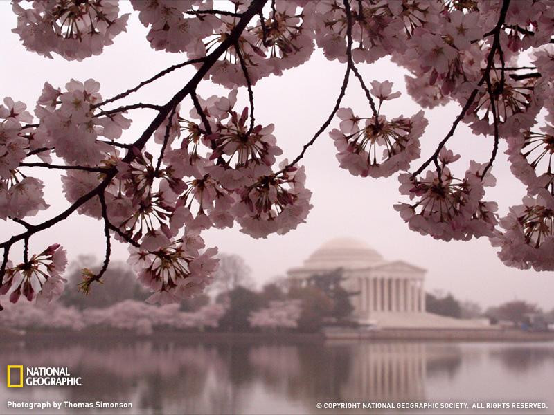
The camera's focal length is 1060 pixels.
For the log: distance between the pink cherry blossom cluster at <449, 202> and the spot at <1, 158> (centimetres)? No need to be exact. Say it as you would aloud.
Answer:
Fifty-four centimetres.
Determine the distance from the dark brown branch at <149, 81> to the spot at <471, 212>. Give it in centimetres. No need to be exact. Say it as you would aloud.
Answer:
Forty-two centimetres.
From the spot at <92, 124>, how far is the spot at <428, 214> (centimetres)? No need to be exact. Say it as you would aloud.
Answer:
Forty-one centimetres.
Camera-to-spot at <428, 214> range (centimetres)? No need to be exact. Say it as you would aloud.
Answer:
One hundred twenty-eight centimetres.
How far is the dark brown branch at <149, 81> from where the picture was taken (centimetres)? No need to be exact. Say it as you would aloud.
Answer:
One hundred twenty-seven centimetres.
